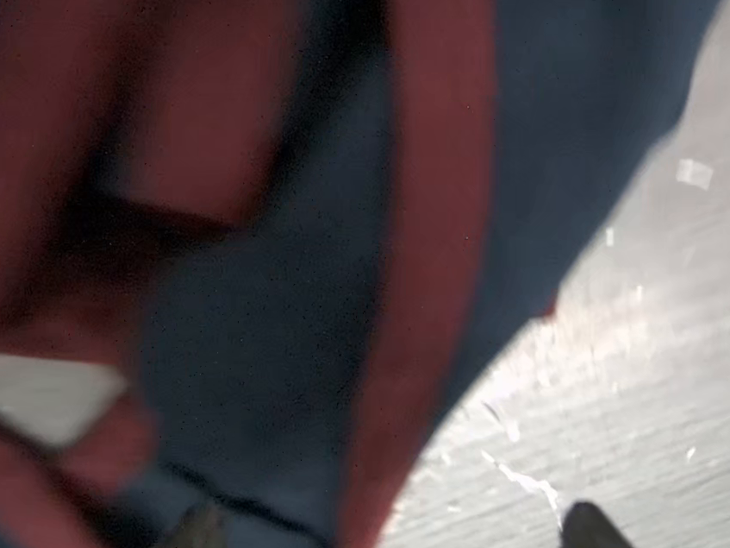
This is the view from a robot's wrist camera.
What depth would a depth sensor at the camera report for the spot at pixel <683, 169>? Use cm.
About 14.0 cm

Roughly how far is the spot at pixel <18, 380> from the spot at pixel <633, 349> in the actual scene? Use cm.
About 15.2 cm

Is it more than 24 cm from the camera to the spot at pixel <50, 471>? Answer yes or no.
No

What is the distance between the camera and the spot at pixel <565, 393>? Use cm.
About 15.2 cm

